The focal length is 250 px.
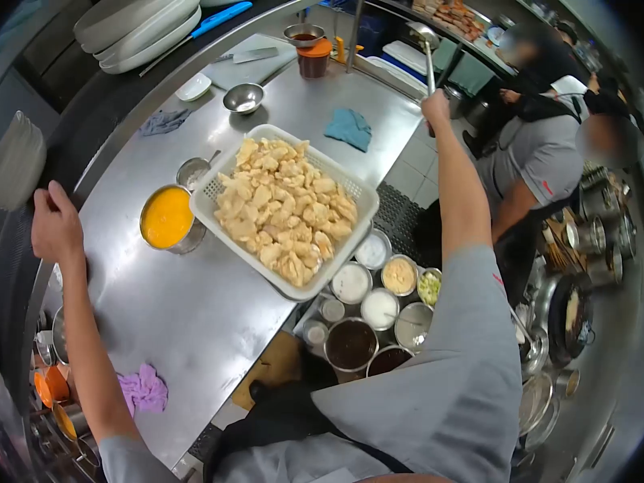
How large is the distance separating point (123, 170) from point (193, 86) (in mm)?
462

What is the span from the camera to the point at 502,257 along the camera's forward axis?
1100 mm

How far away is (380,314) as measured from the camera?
697 millimetres

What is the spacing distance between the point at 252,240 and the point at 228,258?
16.2 centimetres

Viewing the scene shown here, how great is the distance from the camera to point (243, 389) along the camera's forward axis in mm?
1291

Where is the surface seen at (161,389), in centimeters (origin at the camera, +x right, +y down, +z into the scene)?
(-51.1, 47.3, 56.2)

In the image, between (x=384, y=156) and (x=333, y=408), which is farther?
(x=384, y=156)

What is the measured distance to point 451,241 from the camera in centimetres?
33.5

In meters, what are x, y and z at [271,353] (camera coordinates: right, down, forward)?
(-0.311, 0.698, 1.415)

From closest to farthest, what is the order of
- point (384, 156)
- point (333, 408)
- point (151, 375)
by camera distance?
point (333, 408) < point (151, 375) < point (384, 156)

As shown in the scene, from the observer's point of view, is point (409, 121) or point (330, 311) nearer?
point (330, 311)

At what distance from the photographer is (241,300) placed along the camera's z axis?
697 mm

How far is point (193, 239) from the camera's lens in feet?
2.15

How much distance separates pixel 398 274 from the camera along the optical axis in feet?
2.47

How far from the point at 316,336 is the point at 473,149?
2.24 m

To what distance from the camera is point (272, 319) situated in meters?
0.69

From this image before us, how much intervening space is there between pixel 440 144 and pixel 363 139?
1.265ft

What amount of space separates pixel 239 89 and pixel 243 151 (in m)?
0.36

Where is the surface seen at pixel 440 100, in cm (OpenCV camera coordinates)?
(28.9, -34.0, 47.9)

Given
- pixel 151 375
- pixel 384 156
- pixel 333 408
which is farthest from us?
pixel 384 156

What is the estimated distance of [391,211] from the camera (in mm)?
1712

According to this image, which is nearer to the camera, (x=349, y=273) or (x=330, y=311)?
(x=330, y=311)

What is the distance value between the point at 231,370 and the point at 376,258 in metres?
0.56
